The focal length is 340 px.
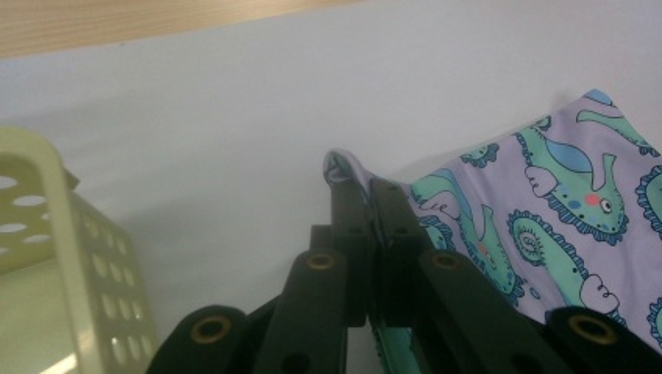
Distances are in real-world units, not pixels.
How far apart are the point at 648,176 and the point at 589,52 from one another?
0.426 feet

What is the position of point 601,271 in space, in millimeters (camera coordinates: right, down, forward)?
(161, 51, 198)

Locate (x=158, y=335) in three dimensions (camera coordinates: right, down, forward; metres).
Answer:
(-0.080, 0.070, 0.157)

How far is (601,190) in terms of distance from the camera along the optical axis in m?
0.22

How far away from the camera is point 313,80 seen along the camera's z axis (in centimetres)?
22.7

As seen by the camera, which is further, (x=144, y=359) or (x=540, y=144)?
(x=540, y=144)

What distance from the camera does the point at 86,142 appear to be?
0.602 feet

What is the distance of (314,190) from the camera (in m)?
0.20

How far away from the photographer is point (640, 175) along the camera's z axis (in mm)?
224

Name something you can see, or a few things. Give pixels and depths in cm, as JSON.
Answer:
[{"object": "cloth", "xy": [547, 211], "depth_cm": 21.1}]

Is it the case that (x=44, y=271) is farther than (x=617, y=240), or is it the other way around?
(x=617, y=240)

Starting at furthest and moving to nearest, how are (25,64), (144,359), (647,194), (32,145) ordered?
(647,194) → (25,64) → (144,359) → (32,145)

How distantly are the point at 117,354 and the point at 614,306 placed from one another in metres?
0.25

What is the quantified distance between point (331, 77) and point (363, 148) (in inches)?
2.23

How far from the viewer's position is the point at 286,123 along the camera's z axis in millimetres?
211

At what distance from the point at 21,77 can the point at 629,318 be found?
0.37 meters

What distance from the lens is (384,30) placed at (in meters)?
0.26

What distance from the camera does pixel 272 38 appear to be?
0.23 m
